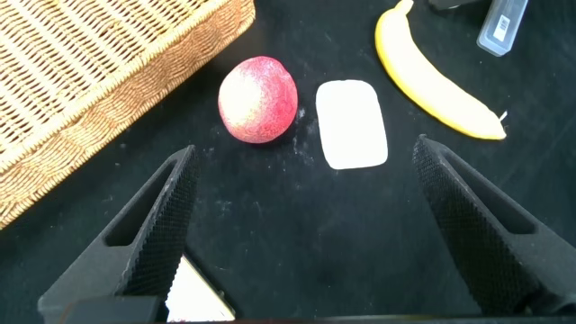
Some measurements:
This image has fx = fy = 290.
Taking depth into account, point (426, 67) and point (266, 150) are 18cm apart.
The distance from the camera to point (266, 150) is 28cm.
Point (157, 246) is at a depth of 8cm.
